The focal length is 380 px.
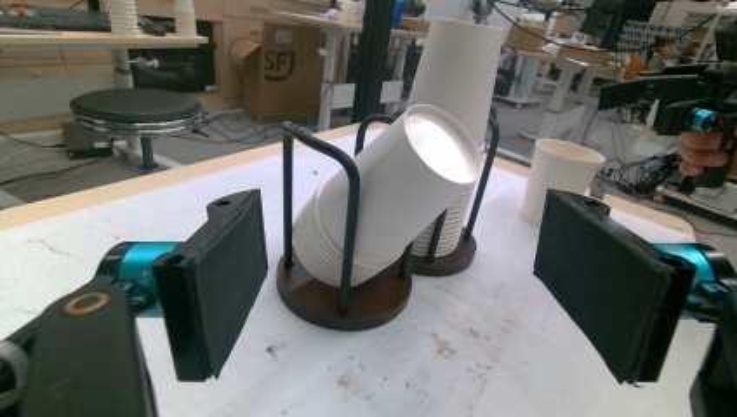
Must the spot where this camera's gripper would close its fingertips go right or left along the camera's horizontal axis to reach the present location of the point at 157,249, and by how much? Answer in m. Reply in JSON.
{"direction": "left", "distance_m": 0.052}

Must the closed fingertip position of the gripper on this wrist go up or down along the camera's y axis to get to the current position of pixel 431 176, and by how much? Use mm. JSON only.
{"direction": "up", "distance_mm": 24}

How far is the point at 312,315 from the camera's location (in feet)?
0.852

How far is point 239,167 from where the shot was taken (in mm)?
468

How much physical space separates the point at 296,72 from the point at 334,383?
2.610m

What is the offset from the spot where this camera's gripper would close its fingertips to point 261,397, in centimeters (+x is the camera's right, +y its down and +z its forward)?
(-7.0, 9.9, 9.8)

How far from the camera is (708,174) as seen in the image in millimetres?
373

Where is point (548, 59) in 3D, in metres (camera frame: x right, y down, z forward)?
(1.127, -0.932, 2.354)

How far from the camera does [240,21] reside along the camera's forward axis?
2.540 metres

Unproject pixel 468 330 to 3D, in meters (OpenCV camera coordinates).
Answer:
(0.074, 0.091, 0.281)

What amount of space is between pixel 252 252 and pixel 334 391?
0.162 m

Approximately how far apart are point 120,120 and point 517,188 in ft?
3.046

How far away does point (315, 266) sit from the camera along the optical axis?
0.879 ft

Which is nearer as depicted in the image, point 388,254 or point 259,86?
point 388,254

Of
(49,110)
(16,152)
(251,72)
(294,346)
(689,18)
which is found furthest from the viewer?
(689,18)

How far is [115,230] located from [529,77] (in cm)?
447.8

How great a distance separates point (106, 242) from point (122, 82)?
1652mm

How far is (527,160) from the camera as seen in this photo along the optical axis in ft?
8.850

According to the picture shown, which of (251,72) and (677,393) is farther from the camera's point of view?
(251,72)

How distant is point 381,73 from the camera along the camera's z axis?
1463mm

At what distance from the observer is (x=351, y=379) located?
0.230 meters

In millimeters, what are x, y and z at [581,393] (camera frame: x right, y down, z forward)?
(139, 121, 245)

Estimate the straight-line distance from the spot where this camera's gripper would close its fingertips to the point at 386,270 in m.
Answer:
0.204

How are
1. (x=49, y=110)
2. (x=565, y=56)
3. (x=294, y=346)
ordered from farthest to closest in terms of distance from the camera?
(x=565, y=56) > (x=49, y=110) > (x=294, y=346)

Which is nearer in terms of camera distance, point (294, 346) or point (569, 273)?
point (569, 273)

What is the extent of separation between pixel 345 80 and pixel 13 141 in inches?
71.97

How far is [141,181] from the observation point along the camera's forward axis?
41.1 cm
